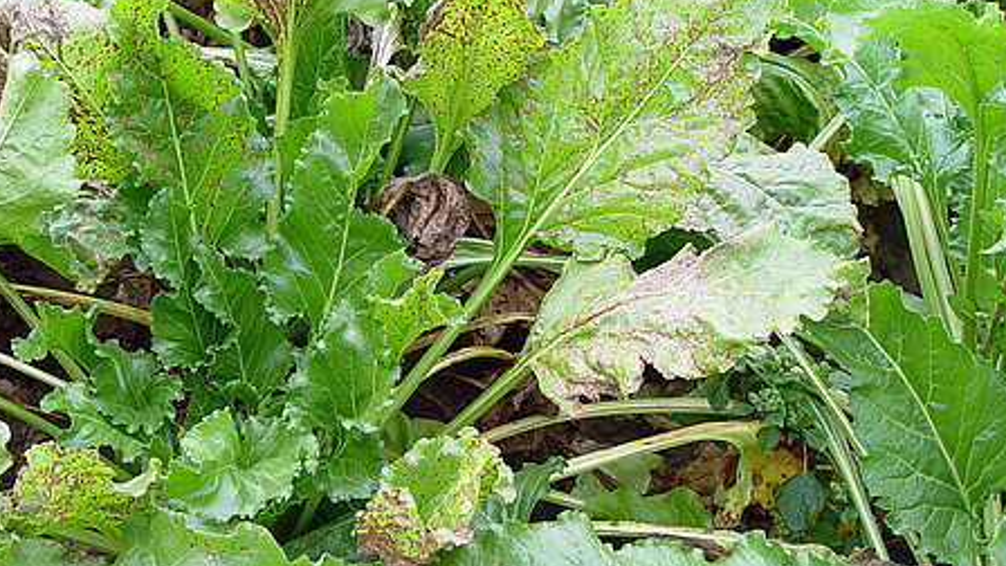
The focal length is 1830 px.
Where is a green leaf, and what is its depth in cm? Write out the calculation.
Position in the image: (674, 313)
Endpoints: (522, 358), (843, 263)
Size in the image = √((843 - 522)² + (358 - 263)²) = 335 px
True size ≈ 19.1 cm
Distance = focal length × true size / size in the image = 1830 × 19.1 / 335 = 104.3 cm
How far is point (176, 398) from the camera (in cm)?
112.3
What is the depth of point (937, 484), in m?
1.088
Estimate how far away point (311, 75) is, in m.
1.225
